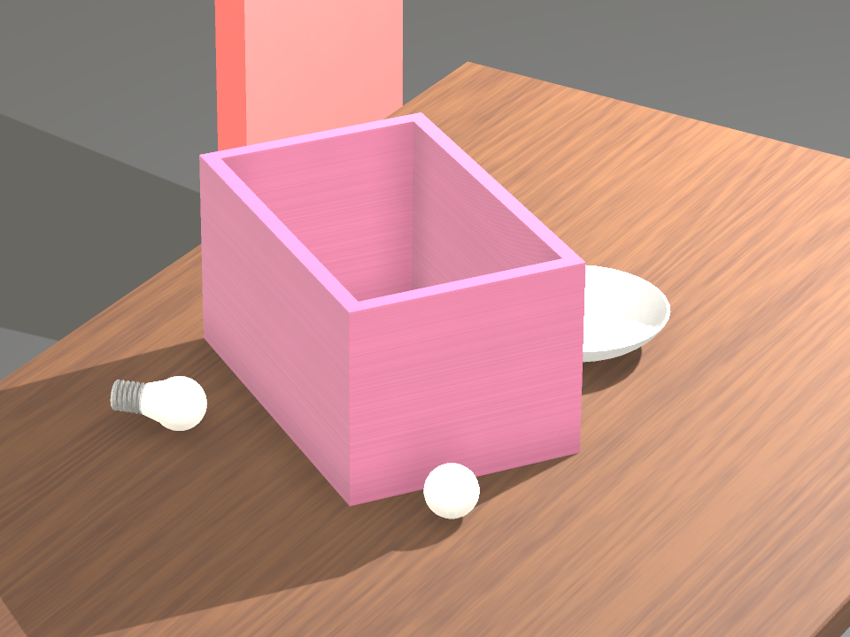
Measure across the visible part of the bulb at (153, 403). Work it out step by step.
Physical size ≈ 7.9 cm
Edge pixels: (111, 403), (206, 403)
Size in the image = 206 − 111 = 95 px
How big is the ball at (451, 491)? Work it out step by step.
Physical size ≈ 4.2 cm
Edge pixels: (451, 463), (451, 518)
Size in the image = 518 − 463 = 55 px
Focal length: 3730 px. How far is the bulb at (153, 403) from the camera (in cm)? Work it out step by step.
Depth = focal length × physical size / size in the image = 3730 × 7.9 / 95 = 310.2 cm
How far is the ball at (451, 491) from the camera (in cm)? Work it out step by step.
Depth = focal length × physical size / size in the image = 3730 × 4.2 / 55 = 284.8 cm
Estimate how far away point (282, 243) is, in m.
2.908
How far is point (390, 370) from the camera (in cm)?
284.4
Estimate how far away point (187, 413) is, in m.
2.962
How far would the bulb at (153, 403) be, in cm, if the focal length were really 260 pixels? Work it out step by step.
Depth = focal length × physical size / size in the image = 260 × 7.9 / 95 = 21.6 cm
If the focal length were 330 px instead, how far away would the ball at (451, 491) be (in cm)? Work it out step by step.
Depth = focal length × physical size / size in the image = 330 × 4.2 / 55 = 25.2 cm
